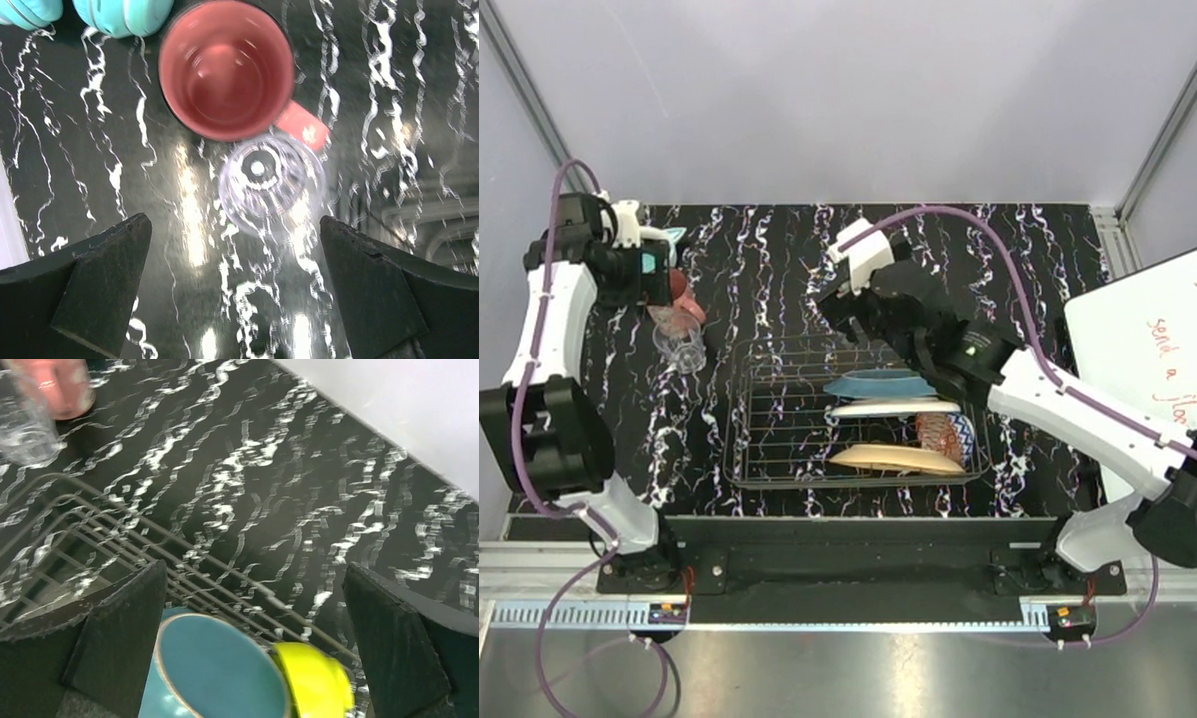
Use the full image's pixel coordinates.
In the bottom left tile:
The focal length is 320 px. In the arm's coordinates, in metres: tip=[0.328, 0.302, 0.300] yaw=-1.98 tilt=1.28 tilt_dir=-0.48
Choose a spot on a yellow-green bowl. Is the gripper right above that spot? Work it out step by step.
Yellow-green bowl: at (317, 682)
Going straight down, the gripper lands at: (212, 622)
Gap right in the picture ≈ 0.094 m
Gap up in the picture ≈ -0.058 m
Picture right, in the arm's axes = (cos(yaw), sin(yaw)) = (cos(-1.98), sin(-1.98)) = (-0.398, -0.917)
Picture up, in the arm's axes = (-sin(yaw), cos(yaw)) = (0.917, -0.398)
Move = gap right * picture right + gap up * picture up = 0.094 * (-0.398, -0.917) + (-0.058) * (0.917, -0.398) = (-0.091, -0.063) m
Goal = tip + move = (0.328, 0.302) + (-0.091, -0.063) = (0.237, 0.239) m
Length of the move = sqrt((-0.091)^2 + (-0.063)^2) = 0.111 m
Lined up (within 0.02 m)? 0.111 >= 0.02, so no
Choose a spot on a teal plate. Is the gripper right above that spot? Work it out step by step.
Teal plate: at (221, 670)
Going straight down, the gripper lands at: (212, 622)
Gap right in the picture ≈ 0.006 m
Gap up in the picture ≈ -0.046 m
Picture right, in the arm's axes = (cos(yaw), sin(yaw)) = (cos(-1.98), sin(-1.98)) = (-0.398, -0.917)
Picture up, in the arm's axes = (-sin(yaw), cos(yaw)) = (0.917, -0.398)
Move = gap right * picture right + gap up * picture up = 0.006 * (-0.398, -0.917) + (-0.046) * (0.917, -0.398) = (-0.045, 0.013) m
Goal = tip + move = (0.328, 0.302) + (-0.045, 0.013) = (0.283, 0.315) m
Length of the move = sqrt((-0.045)^2 + 0.013^2) = 0.047 m
Lined up (within 0.02 m)? 0.047 >= 0.02, so no
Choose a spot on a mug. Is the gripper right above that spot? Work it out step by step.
Mug: at (56, 376)
Going straight down, the gripper lands at: (212, 622)
Gap right in the picture ≈ -0.204 m
Gap up in the picture ≈ 0.280 m
Picture right, in the arm's axes = (cos(yaw), sin(yaw)) = (cos(-1.98), sin(-1.98)) = (-0.398, -0.917)
Picture up, in the arm's axes = (-sin(yaw), cos(yaw)) = (0.917, -0.398)
Move = gap right * picture right + gap up * picture up = -0.204 * (-0.398, -0.917) + 0.280 * (0.917, -0.398) = (0.338, 0.076) m
Goal = tip + move = (0.328, 0.302) + (0.338, 0.076) = (0.666, 0.378) m
Length of the move = sqrt(0.338^2 + 0.076^2) = 0.346 m
Lined up (within 0.02 m)? 0.346 >= 0.02, so no
